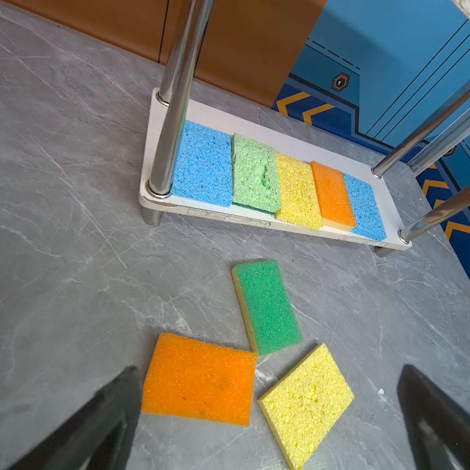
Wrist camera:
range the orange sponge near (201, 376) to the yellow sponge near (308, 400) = 14.1 cm
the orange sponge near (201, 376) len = 11.3 cm
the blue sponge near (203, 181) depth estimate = 33.1 cm
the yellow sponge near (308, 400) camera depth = 32.9 cm
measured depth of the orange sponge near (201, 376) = 28.0 cm
